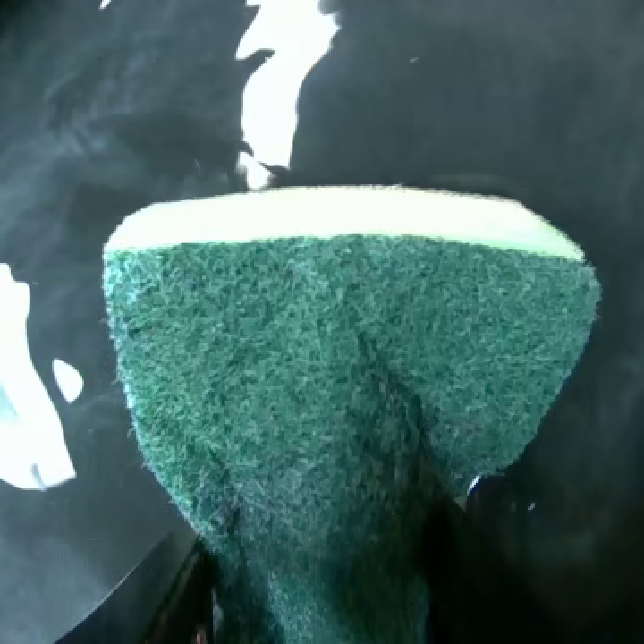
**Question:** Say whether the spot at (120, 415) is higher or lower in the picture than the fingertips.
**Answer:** higher

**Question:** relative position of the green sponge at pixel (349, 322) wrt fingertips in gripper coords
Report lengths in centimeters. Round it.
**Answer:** right by 0cm, then up by 4cm, then back by 1cm

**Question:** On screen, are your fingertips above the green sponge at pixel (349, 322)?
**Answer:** no

